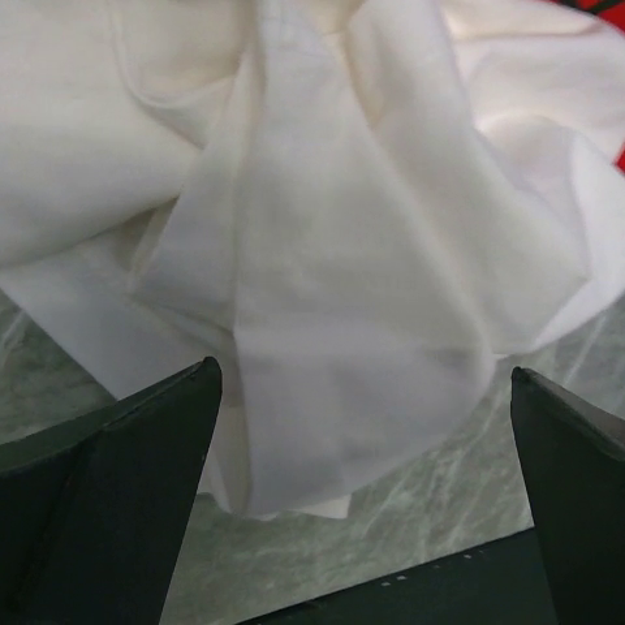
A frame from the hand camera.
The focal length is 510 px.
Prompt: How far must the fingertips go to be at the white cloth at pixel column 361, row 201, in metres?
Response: 0.052 m

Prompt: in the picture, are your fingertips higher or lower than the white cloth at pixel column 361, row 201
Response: lower

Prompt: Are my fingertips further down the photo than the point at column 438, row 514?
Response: no

